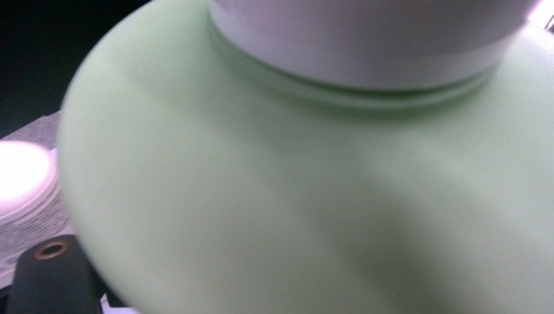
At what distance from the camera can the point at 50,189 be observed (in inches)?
6.58

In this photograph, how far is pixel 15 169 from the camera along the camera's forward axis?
163mm

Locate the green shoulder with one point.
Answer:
(294, 196)
